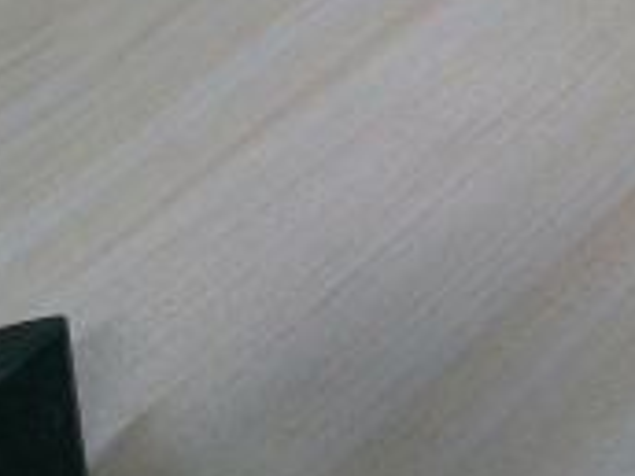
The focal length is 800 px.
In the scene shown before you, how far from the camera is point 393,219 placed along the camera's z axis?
0.378 ft

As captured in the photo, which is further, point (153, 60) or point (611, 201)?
point (153, 60)

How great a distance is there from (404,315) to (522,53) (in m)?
0.051

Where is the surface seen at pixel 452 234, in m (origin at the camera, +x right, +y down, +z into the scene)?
(0.019, 0.000, 0.113)

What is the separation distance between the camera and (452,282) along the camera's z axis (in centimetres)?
10.9

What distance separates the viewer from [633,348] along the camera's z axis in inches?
4.01

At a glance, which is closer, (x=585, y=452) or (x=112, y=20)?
(x=585, y=452)

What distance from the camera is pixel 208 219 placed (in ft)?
0.387

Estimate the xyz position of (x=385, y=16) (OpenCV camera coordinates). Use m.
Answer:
(0.012, -0.037, 0.135)

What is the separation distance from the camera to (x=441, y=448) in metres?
0.098

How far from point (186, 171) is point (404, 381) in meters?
0.046

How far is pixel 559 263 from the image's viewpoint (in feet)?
0.359

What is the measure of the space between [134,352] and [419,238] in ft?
0.137

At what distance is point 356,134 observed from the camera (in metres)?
0.124

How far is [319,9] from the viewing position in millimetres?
137

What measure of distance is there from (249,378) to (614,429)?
4.7 centimetres

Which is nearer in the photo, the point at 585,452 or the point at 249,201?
the point at 585,452

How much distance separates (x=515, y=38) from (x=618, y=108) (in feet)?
0.069

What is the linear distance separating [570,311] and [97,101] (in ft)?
0.259

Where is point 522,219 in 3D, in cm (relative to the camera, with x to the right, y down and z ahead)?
(3.0, -0.3, 11.3)

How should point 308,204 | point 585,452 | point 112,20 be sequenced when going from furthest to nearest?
point 112,20 > point 308,204 > point 585,452

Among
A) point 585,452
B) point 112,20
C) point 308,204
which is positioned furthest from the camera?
point 112,20

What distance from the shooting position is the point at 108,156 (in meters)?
0.125
